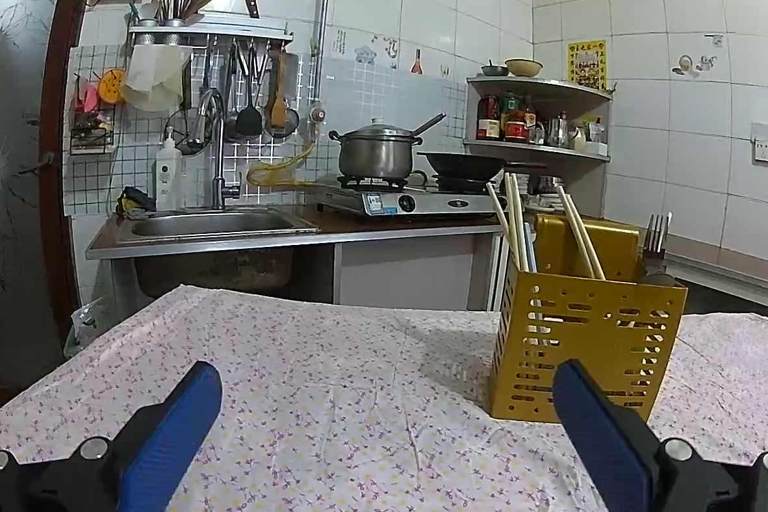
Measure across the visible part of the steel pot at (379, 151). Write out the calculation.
Real size ~ 17.7 cm
Edges: (386, 124), (395, 178)
Size in pixels = sqrt((395 - 386)**2 + (178 - 124)**2) = 55 px
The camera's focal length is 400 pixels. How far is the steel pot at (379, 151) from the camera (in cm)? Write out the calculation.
Distance from the camera = focal length * real size / size in pixels = 400 * 17.7 / 55 = 128.7 cm
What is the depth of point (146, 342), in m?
0.361
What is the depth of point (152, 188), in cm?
122.0
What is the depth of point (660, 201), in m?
1.543
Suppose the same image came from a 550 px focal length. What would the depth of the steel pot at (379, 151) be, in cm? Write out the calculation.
Distance from the camera = focal length * real size / size in pixels = 550 * 17.7 / 55 = 177.0 cm
